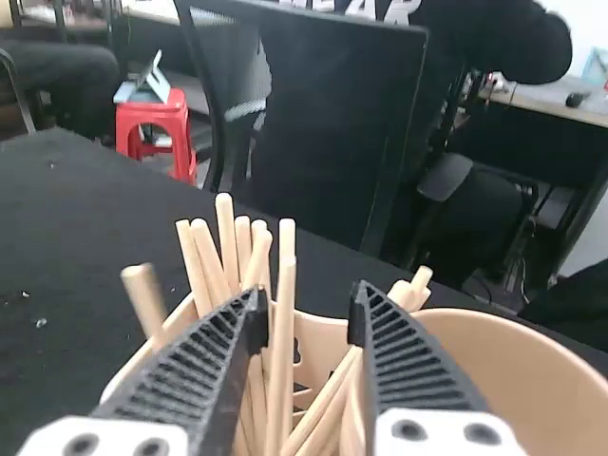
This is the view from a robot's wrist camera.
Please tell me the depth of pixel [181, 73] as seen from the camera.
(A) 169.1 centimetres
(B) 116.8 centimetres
A
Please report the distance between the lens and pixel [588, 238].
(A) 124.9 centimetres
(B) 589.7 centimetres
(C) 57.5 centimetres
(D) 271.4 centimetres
A
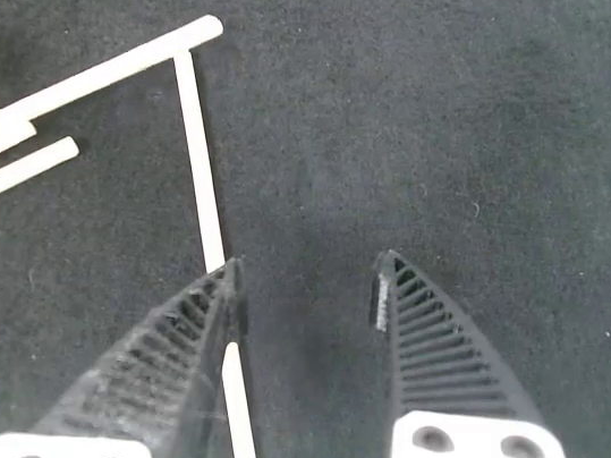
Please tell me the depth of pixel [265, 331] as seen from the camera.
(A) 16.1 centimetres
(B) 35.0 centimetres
A
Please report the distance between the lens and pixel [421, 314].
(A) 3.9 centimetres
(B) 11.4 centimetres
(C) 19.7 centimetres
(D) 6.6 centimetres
B
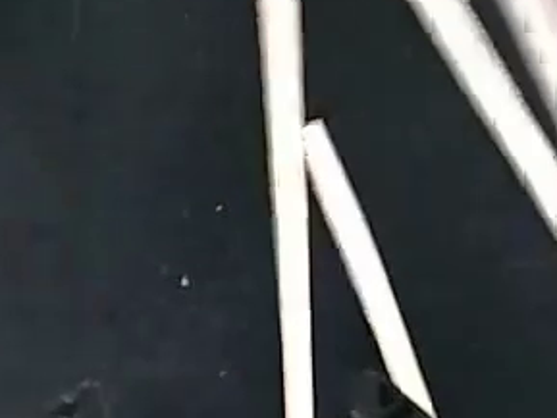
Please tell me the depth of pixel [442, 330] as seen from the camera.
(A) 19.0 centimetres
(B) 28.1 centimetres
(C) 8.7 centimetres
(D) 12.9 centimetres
A
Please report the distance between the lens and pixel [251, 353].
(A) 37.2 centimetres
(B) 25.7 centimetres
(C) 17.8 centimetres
C
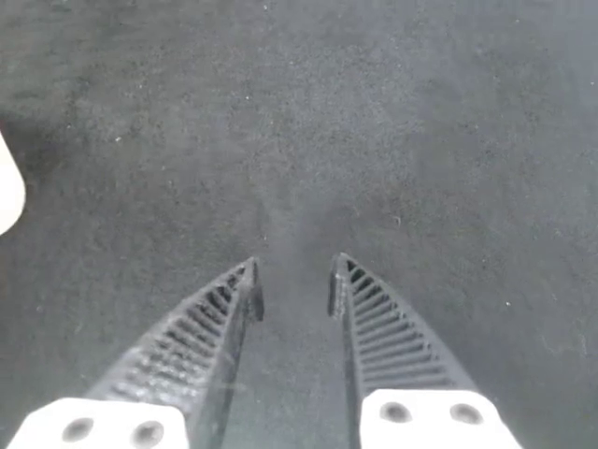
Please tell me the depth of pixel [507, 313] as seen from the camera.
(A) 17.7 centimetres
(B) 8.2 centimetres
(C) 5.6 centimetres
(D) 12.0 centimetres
A
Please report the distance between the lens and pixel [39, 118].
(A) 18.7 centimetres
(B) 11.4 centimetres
A
